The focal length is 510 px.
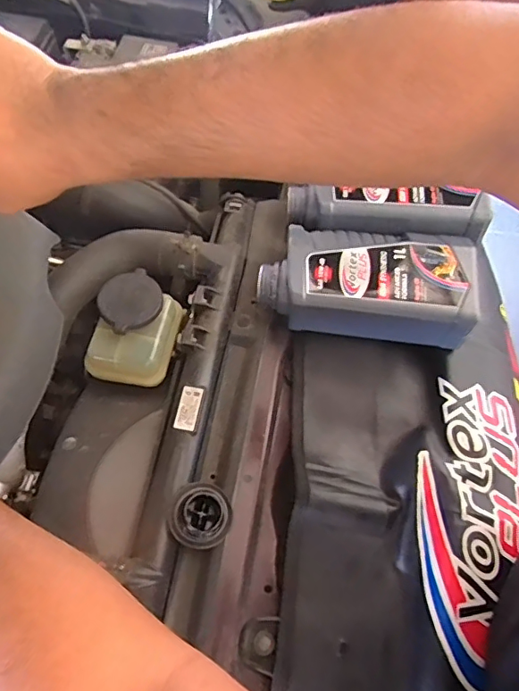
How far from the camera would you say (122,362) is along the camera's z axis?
52.0cm

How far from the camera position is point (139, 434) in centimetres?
51.0

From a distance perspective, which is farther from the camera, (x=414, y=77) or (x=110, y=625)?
(x=110, y=625)

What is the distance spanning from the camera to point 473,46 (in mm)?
236

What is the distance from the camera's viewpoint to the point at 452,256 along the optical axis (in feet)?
1.694

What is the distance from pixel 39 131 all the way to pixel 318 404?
0.347 metres

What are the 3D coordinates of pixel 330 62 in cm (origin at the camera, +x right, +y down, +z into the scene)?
(3.4, -13.4, 24.7)

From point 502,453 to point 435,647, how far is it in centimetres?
19.0

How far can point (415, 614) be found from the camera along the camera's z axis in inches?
16.41

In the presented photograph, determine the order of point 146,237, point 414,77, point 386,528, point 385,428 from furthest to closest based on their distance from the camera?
point 146,237, point 385,428, point 386,528, point 414,77

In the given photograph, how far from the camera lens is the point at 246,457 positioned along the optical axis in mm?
481

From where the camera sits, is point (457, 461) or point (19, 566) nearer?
point (19, 566)

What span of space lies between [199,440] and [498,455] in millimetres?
289

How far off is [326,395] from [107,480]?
0.768 ft

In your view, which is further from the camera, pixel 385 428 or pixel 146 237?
pixel 146 237

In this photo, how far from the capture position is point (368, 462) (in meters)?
0.495

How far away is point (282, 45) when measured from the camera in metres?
0.256

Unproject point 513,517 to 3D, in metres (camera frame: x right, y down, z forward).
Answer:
(0.238, 0.162, 0.467)

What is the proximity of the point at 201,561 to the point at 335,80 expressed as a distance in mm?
381

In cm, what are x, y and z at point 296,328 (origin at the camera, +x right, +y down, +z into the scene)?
(3.9, -1.7, 54.2)

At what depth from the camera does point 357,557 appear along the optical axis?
1.445 ft

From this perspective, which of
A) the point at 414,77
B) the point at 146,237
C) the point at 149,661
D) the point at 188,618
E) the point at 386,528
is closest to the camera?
the point at 414,77
